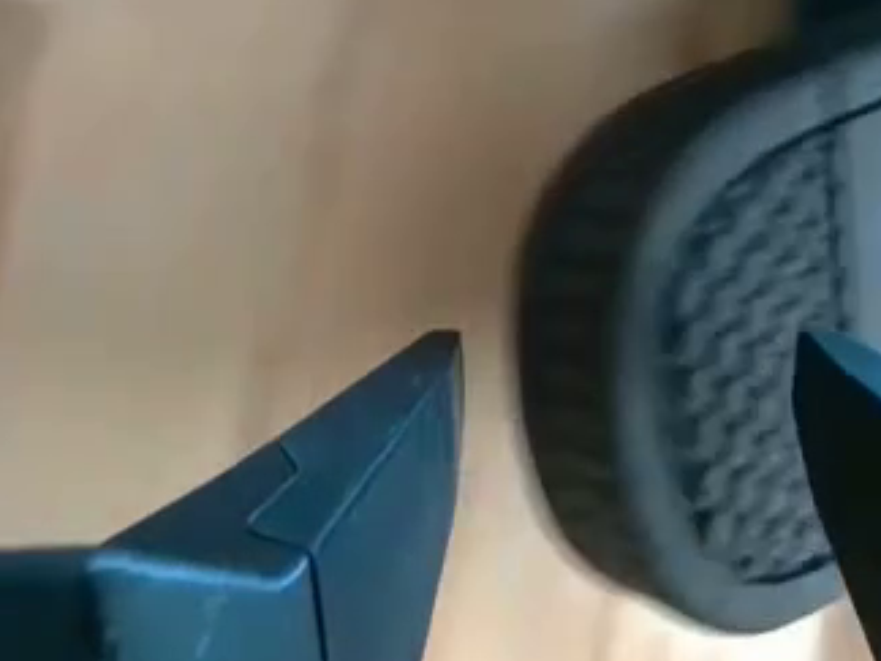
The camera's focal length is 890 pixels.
Q: in the gripper's frame, how should the end effector translate to align with the black slide located at <852, 186>?
0.039 m to the right; 0.008 m up
How far does the black slide located at <852, 186> lie from the point of view of this shot?
0.149 m
